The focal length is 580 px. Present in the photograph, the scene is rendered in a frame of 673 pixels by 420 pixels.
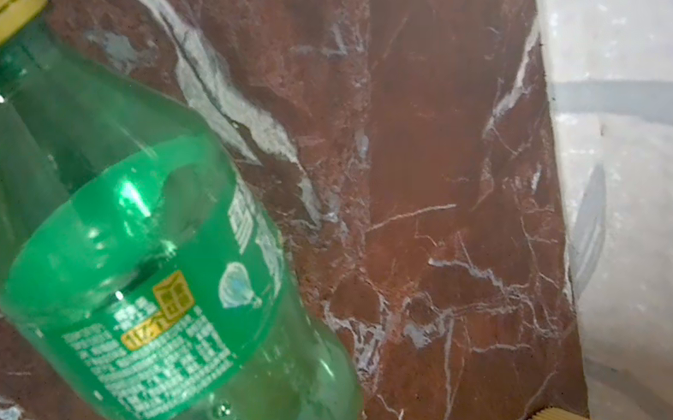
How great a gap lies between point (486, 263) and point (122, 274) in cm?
23.5

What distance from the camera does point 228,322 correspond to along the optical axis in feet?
0.406

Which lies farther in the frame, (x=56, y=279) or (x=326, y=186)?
(x=326, y=186)

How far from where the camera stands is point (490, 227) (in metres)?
0.311

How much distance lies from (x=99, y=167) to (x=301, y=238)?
116 millimetres

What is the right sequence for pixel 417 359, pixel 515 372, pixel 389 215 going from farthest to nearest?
pixel 515 372
pixel 417 359
pixel 389 215

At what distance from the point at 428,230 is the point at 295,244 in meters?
0.080

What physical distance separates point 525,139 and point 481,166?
39mm

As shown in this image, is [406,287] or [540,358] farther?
[540,358]

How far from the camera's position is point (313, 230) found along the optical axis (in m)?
0.222

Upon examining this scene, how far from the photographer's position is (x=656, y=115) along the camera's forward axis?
0.348 meters

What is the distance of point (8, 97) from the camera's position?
0.102 meters

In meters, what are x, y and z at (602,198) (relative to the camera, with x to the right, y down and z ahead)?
(0.155, -0.008, 0.393)

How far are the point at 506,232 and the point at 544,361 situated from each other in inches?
3.85

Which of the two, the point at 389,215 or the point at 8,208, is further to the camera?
the point at 389,215

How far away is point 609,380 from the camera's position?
0.471 m

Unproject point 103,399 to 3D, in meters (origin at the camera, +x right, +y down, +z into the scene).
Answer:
(-0.052, 0.040, 0.122)

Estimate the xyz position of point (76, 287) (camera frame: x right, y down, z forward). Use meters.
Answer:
(-0.051, 0.014, 0.106)

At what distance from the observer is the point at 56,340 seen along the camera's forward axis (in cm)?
11.2

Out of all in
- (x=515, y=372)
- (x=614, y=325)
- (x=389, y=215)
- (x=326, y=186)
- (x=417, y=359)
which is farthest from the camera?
(x=614, y=325)

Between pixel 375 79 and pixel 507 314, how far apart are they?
0.533 feet

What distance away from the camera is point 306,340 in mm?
151

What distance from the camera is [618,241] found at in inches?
15.84
